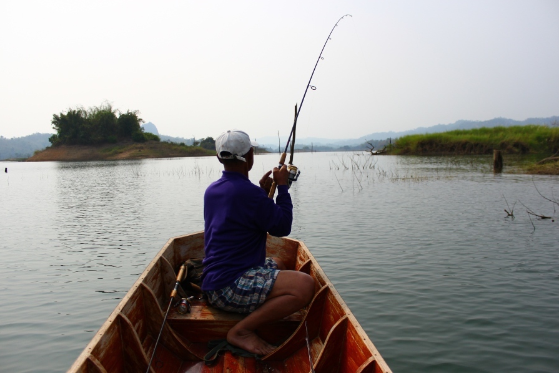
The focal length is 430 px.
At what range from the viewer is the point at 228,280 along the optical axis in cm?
368

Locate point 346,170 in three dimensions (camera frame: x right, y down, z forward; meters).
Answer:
(5.31, -1.26, 34.00)

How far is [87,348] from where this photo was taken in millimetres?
2764

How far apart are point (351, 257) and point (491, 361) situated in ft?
13.5

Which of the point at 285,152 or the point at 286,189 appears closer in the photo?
the point at 286,189

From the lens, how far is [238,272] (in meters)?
3.67

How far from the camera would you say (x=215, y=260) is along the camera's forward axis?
373 centimetres

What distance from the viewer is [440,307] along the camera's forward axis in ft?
20.3

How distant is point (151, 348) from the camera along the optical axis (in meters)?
3.97

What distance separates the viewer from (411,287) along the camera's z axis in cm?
699

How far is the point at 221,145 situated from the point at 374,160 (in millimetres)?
44472

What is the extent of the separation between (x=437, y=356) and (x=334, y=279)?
2724 mm

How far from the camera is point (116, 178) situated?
102 ft

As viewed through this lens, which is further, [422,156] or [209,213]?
[422,156]

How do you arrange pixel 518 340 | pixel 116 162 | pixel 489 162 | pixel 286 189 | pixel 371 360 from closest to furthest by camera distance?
pixel 371 360 → pixel 286 189 → pixel 518 340 → pixel 489 162 → pixel 116 162

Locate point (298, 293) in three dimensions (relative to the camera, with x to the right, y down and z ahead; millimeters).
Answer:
(163, 932, 3726)

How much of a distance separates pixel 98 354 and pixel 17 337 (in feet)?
12.0

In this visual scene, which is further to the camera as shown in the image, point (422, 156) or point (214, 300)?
point (422, 156)

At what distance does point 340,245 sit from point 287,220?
20.4 feet

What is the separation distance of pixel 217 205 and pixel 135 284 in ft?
4.00

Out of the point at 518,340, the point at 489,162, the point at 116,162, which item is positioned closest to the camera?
the point at 518,340

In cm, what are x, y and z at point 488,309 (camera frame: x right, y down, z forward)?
(296, 175, 606)

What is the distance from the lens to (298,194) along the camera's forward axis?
1908 centimetres
